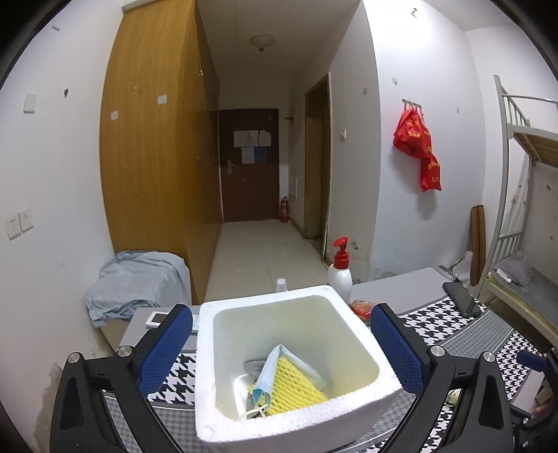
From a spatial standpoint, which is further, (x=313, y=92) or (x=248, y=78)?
(x=248, y=78)

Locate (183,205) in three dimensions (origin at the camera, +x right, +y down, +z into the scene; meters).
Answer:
(-0.637, -0.241, 1.295)

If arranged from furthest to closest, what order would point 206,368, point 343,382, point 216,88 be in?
point 216,88, point 343,382, point 206,368

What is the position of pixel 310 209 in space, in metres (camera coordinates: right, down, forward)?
(0.408, -0.449, 2.896)

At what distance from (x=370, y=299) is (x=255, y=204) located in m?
3.52

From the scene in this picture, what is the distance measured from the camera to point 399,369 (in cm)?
7.1

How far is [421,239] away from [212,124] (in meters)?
2.89

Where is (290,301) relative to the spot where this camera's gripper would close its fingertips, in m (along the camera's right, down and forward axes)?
(0.012, 0.040, 0.131)

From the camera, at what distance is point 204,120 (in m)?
1.92

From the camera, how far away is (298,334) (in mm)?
282

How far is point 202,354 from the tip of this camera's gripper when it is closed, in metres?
0.11

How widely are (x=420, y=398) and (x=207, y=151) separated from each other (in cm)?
262.3

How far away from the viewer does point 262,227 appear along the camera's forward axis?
3584mm

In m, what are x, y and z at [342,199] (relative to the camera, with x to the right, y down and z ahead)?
(0.554, -0.385, 1.830)

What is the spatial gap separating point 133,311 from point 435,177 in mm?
2069

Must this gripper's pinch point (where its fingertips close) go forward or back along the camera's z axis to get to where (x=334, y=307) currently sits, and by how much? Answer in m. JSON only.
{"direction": "forward", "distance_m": 0.111}

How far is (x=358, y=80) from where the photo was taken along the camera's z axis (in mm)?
1229

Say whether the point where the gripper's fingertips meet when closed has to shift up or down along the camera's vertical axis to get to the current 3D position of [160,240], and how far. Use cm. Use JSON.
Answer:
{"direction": "up", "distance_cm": 4.7}

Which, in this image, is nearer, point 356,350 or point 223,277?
point 356,350

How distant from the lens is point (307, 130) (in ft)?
8.20

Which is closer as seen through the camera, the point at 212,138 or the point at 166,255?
the point at 166,255

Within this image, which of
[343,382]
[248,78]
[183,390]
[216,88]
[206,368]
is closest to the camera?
[206,368]

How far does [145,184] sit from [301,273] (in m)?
1.63

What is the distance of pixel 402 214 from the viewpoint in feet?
4.56

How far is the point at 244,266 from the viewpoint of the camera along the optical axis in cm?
230.8

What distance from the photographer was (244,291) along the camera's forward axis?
1.87 metres

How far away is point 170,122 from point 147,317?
3.672ft
